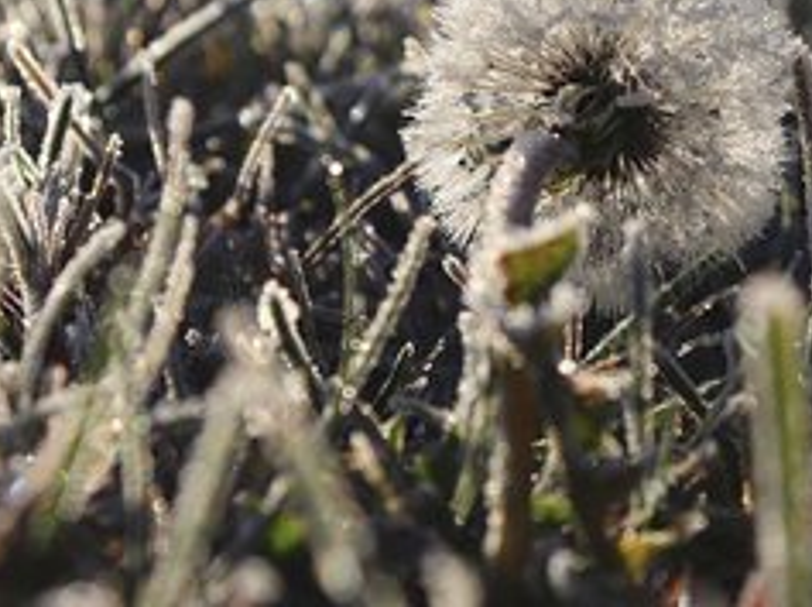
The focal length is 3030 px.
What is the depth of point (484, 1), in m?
0.309
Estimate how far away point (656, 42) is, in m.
0.304
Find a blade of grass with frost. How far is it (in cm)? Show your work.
Pixel: (128, 337)
Edge pixels: (77, 516), (190, 104)
Span in pixels = sqrt((190 - 77)^2 + (516 - 104)^2) = 427 px
Physical span: about 3.9 cm
Depth = focal length * physical span / span in pixels = 3030 * 3.9 / 427 = 27.7 cm
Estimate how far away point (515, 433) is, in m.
0.272
